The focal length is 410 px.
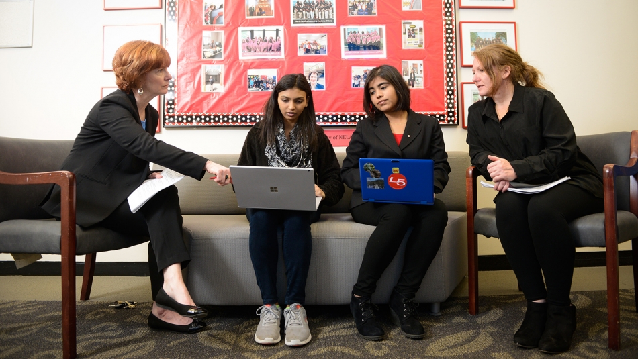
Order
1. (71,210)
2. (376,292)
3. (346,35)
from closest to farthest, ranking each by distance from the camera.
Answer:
(71,210), (376,292), (346,35)

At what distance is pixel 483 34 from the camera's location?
250cm

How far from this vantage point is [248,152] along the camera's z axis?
6.09ft

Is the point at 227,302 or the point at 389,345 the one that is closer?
the point at 389,345

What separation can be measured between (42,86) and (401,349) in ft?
8.38

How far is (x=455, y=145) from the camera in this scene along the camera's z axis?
251 centimetres

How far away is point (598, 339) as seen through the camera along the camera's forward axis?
1374 millimetres

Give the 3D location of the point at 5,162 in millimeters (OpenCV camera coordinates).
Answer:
(-1213, -67, 1591)

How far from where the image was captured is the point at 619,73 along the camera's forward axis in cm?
254

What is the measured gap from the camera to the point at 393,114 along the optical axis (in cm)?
190

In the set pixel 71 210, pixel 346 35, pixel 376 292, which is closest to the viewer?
pixel 71 210

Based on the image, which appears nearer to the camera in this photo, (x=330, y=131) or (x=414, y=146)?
(x=414, y=146)

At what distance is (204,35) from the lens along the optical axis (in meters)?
2.47

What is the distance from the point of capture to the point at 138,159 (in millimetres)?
1573

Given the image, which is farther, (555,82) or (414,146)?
(555,82)

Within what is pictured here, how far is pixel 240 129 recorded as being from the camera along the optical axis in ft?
8.25

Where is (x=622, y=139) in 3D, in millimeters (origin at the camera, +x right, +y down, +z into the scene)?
(1282, -170, 1737)

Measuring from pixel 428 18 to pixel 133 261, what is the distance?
2.34m

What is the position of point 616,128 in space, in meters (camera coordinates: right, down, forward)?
(1.84, -0.32, 2.55)

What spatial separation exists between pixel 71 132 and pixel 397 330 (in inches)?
88.2

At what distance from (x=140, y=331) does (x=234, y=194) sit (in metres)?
0.84

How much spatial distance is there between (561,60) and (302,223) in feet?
6.68

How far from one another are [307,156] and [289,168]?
0.47m
